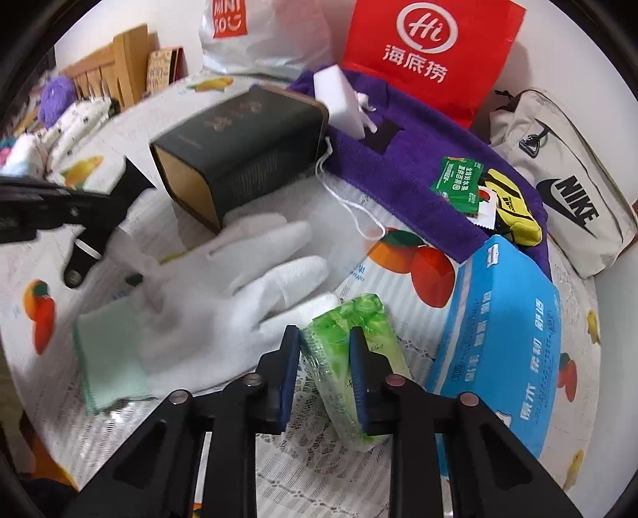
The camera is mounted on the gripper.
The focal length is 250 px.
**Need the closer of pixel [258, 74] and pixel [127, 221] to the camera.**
pixel [127, 221]

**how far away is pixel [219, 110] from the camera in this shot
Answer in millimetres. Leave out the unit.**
140

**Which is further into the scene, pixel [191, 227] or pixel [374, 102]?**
pixel [374, 102]

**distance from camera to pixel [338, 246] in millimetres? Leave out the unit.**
176

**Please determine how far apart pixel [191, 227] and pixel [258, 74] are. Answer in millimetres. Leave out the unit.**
330

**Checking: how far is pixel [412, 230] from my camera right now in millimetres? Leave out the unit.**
197

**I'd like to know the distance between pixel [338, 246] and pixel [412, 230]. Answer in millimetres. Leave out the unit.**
69

